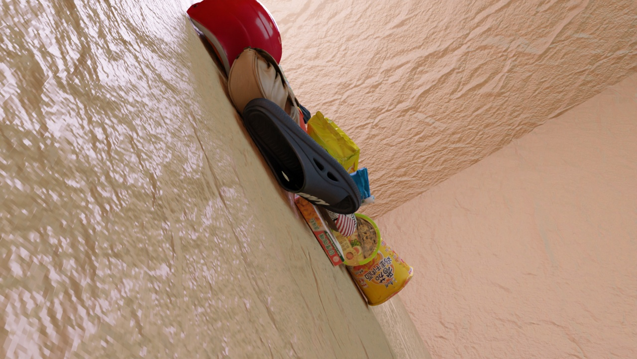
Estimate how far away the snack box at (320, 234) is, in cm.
90.6
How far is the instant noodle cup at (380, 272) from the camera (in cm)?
108.3
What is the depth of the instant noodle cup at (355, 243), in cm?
102.9
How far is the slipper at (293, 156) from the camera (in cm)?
78.6
